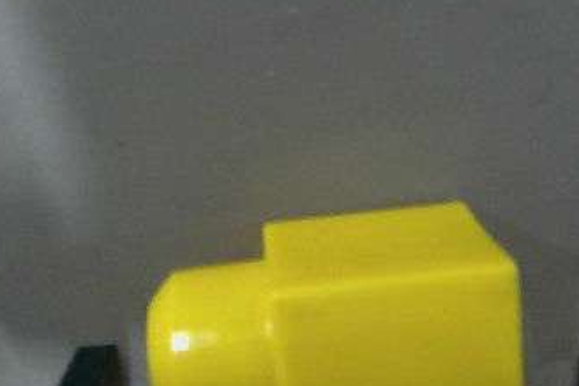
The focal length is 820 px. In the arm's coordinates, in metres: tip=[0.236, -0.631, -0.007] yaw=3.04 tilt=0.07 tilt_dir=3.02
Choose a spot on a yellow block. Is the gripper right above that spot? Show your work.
Yellow block: pixel (364, 346)
Where the gripper would land: (355, 365)
Error right in the picture: about -0.003 m
Error up in the picture: about 0.020 m
Picture right, in the arm's axes = (cos(yaw), sin(yaw)) = (cos(3.04), sin(3.04)) = (-0.995, 0.101)
Picture up, in the arm's axes = (-sin(yaw), cos(yaw)) = (-0.101, -0.995)
Move = error right * picture right + error up * picture up = -0.003 * (-0.995, 0.101) + 0.020 * (-0.101, -0.995) = (0.001, -0.020) m
New position = tip + move = (0.236, -0.631) + (0.001, -0.020) = (0.237, -0.651) m
Distance to move = sqrt(0.001^2 + (-0.020)^2) = 0.02002 m
Lined up (within 0.02 m)? 0.02002 >= 0.02, so no
